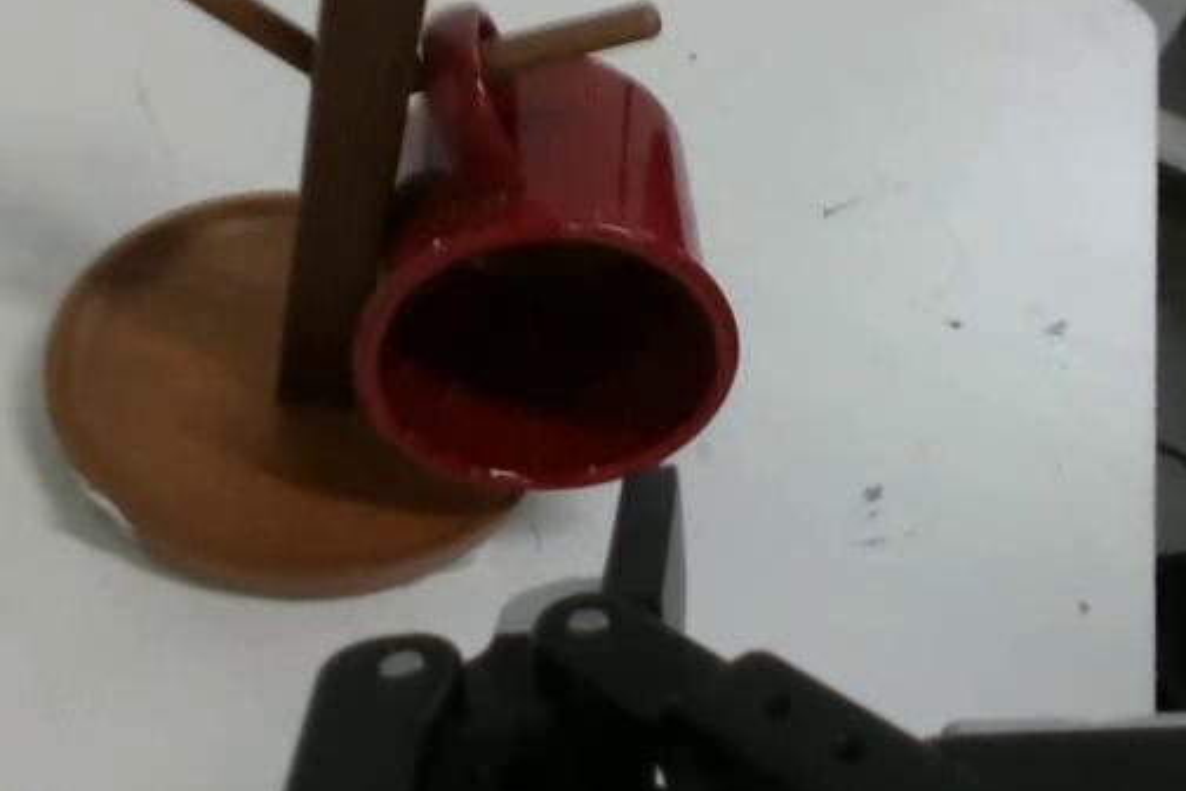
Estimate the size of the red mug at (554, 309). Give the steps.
Real size ≈ 12.2 cm
Edges: (515, 487), (609, 69)
Size in pixels = √((609 − 515)² + (487 − 69)²) = 428 px
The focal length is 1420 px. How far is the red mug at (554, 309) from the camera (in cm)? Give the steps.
Distance from the camera = focal length × real size ÷ size in pixels = 1420 × 12.2 ÷ 428 = 40.5 cm
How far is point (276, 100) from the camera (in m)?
0.530
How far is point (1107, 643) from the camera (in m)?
0.488
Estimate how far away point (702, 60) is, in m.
0.632
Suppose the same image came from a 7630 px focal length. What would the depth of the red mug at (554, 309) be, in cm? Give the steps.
Distance from the camera = focal length × real size ÷ size in pixels = 7630 × 12.2 ÷ 428 = 217.5 cm
